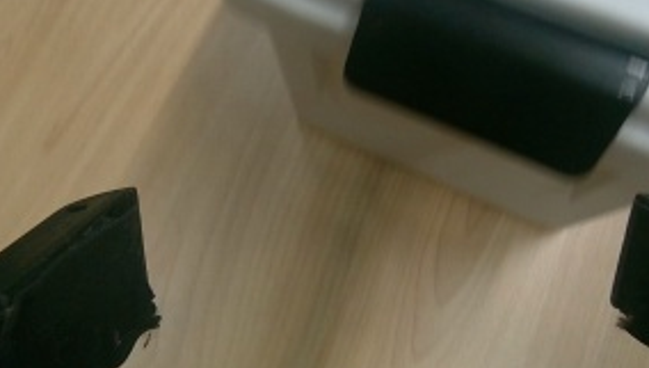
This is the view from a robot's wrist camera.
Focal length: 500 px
- Which is nearer in depth, the spot at (501, 76) or the point at (394, 250)?
= spot at (501, 76)
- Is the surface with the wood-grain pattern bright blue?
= No, it is light brown.
- Is the point at (252, 200) nearer than 100 mm to the camera or not? Yes or no?
= no
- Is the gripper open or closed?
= The gripper is open.
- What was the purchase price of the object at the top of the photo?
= The photo cannot show its price.
- Judging by depth only, is the point at (625, 117) nearer to the viewer than the point at (647, 328)? Yes or no?
= no
- how far is the spot at (501, 76) from the point at (357, 131) in real life
Answer in mm.
= 126
